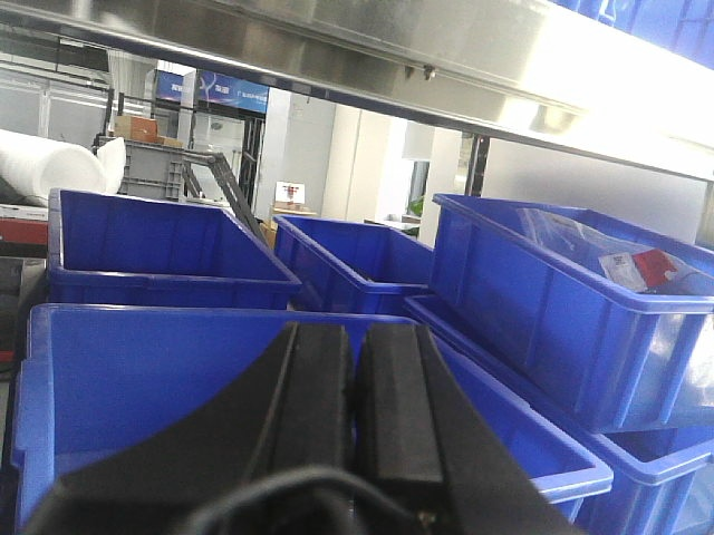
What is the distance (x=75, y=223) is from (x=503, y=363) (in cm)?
80.0

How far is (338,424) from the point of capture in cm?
8.5

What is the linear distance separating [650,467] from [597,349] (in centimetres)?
13.1

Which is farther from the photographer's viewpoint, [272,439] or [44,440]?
[44,440]

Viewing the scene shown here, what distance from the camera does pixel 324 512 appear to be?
67mm

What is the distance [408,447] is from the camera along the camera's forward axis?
0.266 ft

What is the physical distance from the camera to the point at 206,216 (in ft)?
3.781

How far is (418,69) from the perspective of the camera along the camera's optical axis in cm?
41.1

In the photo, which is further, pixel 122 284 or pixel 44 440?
pixel 122 284

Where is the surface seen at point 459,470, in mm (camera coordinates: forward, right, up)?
(74, 15, -31)

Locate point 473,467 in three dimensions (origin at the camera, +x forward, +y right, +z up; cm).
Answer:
(7.5, 1.7, -3.0)

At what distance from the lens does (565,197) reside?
129.9 centimetres

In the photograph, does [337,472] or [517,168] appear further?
[517,168]

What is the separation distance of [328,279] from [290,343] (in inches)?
36.69

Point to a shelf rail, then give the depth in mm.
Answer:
(445,55), 406 mm

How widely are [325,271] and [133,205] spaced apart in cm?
39.8

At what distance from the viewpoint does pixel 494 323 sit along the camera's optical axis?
793 millimetres

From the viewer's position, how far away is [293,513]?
0.067m
